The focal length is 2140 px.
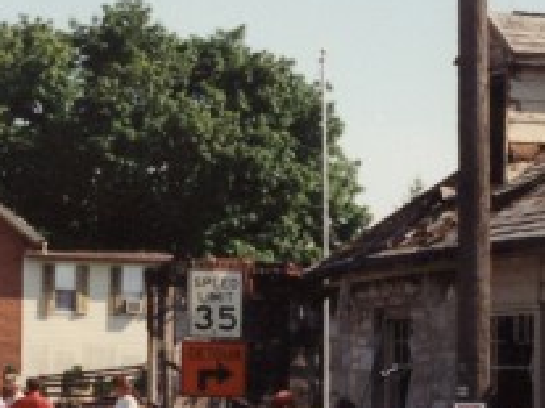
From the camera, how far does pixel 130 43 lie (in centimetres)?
7766

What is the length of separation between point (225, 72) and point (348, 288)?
2008 inches

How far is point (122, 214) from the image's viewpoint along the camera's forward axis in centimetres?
7710

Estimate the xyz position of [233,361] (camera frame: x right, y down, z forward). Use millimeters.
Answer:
(-424, 1706, 23265)

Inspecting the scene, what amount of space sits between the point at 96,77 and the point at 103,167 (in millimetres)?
3426

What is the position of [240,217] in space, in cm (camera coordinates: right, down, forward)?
(-111, 47, 7632)

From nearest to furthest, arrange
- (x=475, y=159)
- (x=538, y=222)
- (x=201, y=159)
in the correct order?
1. (x=475, y=159)
2. (x=538, y=222)
3. (x=201, y=159)

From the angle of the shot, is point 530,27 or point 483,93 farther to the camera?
point 530,27

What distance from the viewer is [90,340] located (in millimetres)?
70446

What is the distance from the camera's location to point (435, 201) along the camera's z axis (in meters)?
27.0

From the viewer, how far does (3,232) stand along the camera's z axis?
6866 cm

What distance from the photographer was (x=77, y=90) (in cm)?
7788

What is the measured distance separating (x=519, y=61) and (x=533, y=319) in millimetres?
3956

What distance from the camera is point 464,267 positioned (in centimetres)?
1925

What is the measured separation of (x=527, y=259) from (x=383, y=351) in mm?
4088

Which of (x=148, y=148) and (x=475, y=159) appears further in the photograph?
(x=148, y=148)

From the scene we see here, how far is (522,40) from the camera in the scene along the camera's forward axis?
25797 millimetres

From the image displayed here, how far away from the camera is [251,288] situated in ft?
120

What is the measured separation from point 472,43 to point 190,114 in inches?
2228

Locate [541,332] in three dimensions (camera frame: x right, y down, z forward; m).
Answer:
(2.86, 1.38, 22.74)

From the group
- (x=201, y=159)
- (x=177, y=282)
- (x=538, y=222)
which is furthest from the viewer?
(x=201, y=159)

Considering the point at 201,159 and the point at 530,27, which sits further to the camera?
the point at 201,159

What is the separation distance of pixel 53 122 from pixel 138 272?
28.7 feet
